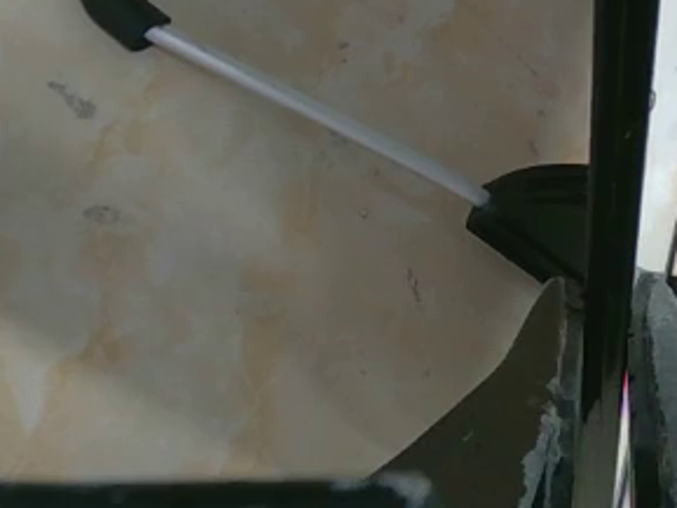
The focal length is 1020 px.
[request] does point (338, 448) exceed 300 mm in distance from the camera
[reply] no
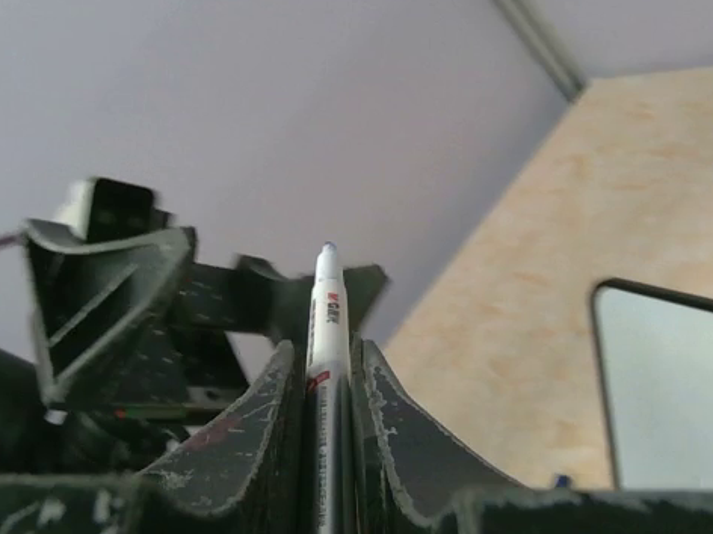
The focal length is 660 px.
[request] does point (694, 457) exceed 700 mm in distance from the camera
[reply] no
